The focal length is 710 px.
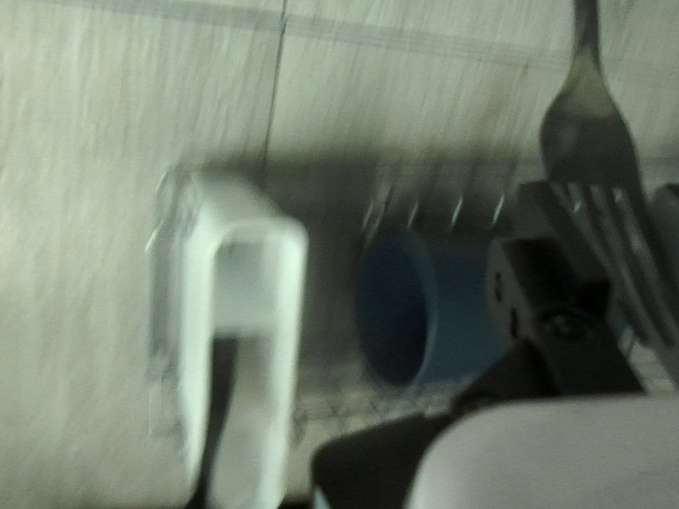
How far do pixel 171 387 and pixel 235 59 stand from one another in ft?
0.66

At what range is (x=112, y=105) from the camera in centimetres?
36.9

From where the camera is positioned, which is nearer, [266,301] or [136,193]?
[266,301]

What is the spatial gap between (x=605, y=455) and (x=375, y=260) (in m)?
0.35

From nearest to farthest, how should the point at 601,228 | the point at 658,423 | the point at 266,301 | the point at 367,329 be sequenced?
1. the point at 658,423
2. the point at 601,228
3. the point at 266,301
4. the point at 367,329

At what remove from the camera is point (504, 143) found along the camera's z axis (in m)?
0.46

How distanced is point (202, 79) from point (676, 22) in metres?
0.30

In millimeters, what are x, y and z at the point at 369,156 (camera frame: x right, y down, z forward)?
(17, -58, 428)

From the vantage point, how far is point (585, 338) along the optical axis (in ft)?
0.39

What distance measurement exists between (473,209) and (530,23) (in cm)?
11.7

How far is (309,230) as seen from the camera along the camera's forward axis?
432 mm

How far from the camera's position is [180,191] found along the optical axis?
1.304 feet

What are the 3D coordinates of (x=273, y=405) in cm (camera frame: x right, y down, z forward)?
(-3.4, 7.7, 36.8)

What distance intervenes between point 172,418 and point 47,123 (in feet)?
0.64

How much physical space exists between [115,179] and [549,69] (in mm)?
266

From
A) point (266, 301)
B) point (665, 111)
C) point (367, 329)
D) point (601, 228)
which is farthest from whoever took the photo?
point (665, 111)

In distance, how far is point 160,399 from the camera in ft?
1.45

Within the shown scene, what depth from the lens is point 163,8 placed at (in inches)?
14.17

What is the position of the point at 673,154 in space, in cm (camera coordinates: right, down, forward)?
(22.8, -6.9, 50.3)

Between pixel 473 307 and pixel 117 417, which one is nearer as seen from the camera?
pixel 473 307

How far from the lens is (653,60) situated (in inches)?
18.44

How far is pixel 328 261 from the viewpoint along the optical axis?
0.44 meters

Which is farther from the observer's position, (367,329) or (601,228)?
(367,329)
